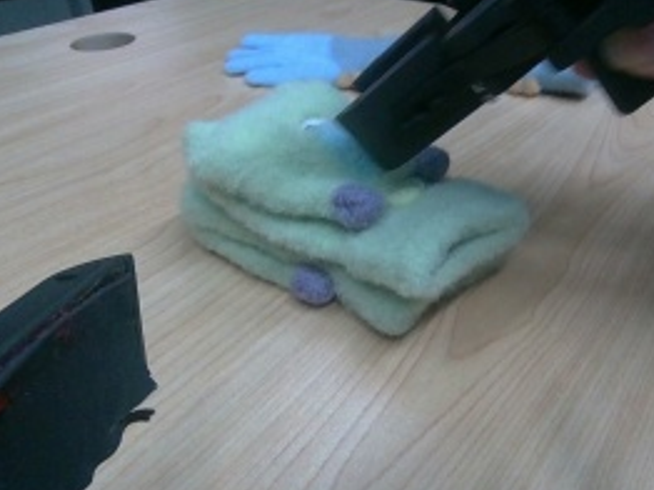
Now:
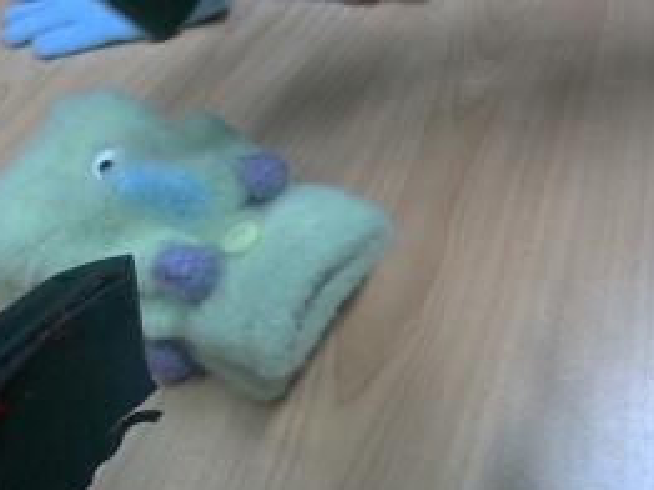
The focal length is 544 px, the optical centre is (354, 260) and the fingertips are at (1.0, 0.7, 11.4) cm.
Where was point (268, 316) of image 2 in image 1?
[420, 243]
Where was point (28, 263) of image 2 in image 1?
[242, 170]
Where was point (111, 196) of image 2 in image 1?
[314, 140]
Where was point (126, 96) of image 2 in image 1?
[333, 91]
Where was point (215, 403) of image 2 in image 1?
[343, 330]
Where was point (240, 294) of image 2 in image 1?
[397, 228]
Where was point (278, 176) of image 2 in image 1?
[442, 164]
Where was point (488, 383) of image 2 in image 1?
[590, 375]
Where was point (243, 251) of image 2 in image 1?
[404, 204]
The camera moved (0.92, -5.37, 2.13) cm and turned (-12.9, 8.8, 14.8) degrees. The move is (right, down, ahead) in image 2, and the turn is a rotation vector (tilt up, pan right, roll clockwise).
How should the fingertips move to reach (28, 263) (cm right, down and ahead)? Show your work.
In image 1: (242, 170)
Lens distortion: small
Corrected for the turn = (242, 170) rotated by (12.9, -8.8, -14.8) degrees = (103, 78)
Disparity in y = 78 - 263 = -185 px
Pixels from centre = 78 - 260 = -182 px
Depth = (focal length * move down - pixels from centre * move ahead) / disparity = (544 * (-5.37) - (-182) * 2.13) / (-185) = (-2921.28 - (-387.66)) / (-185) = -2533.62 / (-185) = 13.7 cm
Right of the camera = (x - centre x) * depth / focal length = (28 - 354) * 13.7 / 544 = -8.2 cm
Down from the camera = (y - centre y) * depth / focal length = (263 - 260) * 13.7 / 544 = 0.1 cm
From the fingertips = (right, down, depth) - fingertips = (-8.2, 0.1, 13.7) - (1.0, 0.7, 11.4) = (-9.2, -0.6, 2.3) cm
Would closing now pinch that exact spot? no
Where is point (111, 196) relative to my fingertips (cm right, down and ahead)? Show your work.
In image 1: (314, 140)
Lens distortion: small
Corrected for the turn = (314, 140) rotated by (12.9, -8.8, -14.8) degrees = (172, 26)
Disparity in y = 26 - 196 = -170 px
Pixels from centre = 26 - 260 = -234 px
Depth = (focal length * move down - pixels from centre * move ahead) / disparity = (544 * (-5.37) - (-234) * 2.13) / (-170) = (-2921.28 - (-498.42)) / (-170) = -2422.86 / (-170) = 14.3 cm
Right of the camera = (x - centre x) * depth / focal length = (111 - 354) * 14.3 / 544 = -6.4 cm
Down from the camera = (y - centre y) * depth / focal length = (196 - 260) * 14.3 / 544 = -1.7 cm
From the fingertips = (right, down, depth) - fingertips = (-6.4, -1.7, 14.3) - (1.0, 0.7, 11.4) = (-7.4, -2.4, 2.9) cm
Would closing now pinch that exact spot? no
